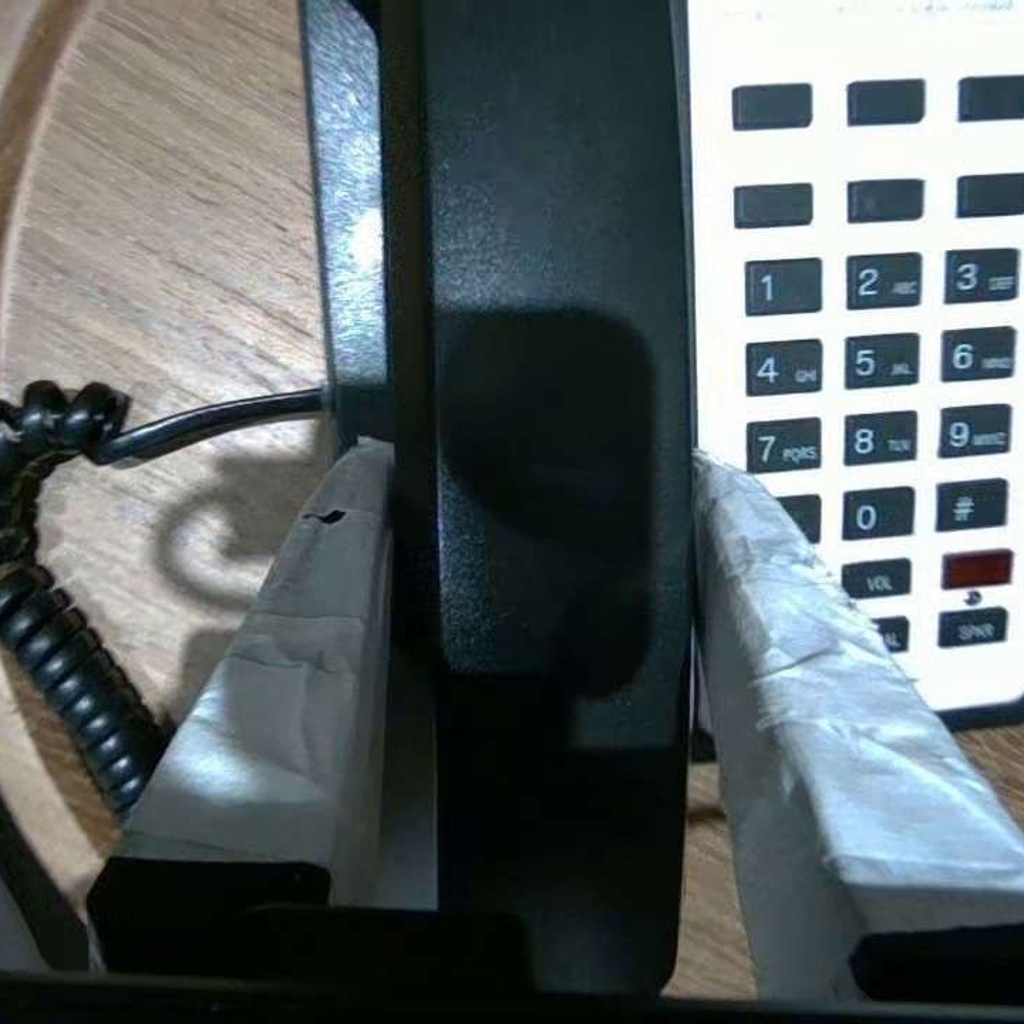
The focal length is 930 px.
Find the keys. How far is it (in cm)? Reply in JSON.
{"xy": [879, 356], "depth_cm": 18.5}
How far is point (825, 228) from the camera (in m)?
0.18
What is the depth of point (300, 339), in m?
0.22
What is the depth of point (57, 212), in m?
0.21
